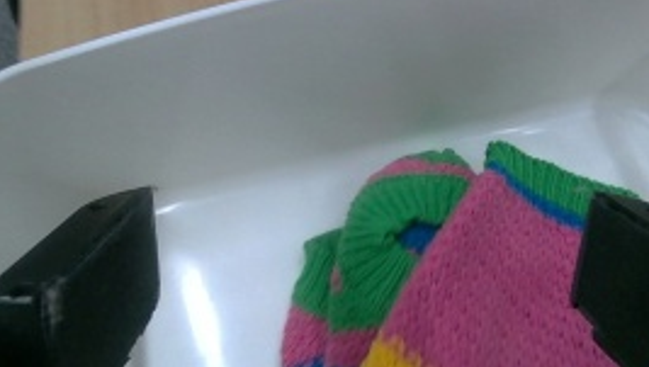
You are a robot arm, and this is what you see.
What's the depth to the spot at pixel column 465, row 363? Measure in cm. 15.8
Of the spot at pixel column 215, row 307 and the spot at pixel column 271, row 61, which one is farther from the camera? spot at pixel column 215, row 307
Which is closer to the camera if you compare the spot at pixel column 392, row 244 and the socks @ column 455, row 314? socks @ column 455, row 314
